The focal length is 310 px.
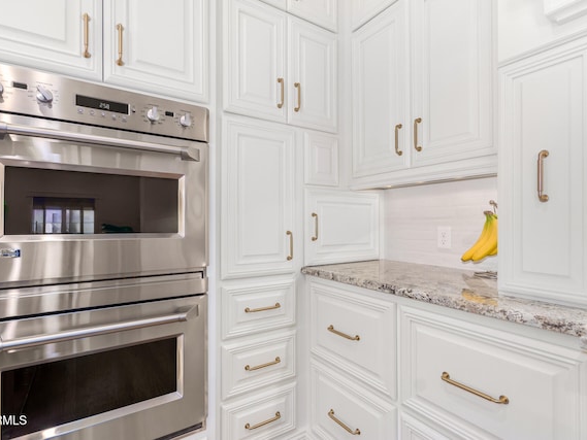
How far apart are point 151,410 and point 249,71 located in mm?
1473

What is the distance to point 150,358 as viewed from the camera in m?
1.18

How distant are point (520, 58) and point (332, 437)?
64.5 inches

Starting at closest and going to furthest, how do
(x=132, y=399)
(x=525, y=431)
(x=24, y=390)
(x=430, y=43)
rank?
(x=525, y=431) < (x=24, y=390) < (x=132, y=399) < (x=430, y=43)

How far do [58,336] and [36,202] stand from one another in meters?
0.43

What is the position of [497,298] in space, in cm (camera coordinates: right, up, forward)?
(62, -24, 97)

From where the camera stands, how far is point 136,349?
1.14 m

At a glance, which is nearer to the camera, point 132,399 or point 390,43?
point 132,399

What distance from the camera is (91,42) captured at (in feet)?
3.55

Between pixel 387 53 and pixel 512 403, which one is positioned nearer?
pixel 512 403

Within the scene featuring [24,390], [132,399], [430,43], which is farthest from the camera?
[430,43]

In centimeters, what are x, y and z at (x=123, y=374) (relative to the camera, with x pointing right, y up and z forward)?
(-62, -56, 112)

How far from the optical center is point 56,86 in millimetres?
1003

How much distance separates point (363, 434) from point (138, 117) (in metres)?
1.52

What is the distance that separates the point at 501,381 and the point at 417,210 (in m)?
1.06

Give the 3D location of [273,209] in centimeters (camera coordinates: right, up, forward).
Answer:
(-10, 5, 151)

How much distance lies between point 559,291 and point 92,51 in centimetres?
165

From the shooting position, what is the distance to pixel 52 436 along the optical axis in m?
0.98

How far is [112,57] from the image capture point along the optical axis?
3.67ft

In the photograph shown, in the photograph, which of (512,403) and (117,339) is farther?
(117,339)

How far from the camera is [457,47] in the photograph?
1.28 metres

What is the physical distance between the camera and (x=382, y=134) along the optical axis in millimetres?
1603

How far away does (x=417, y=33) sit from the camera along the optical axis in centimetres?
142
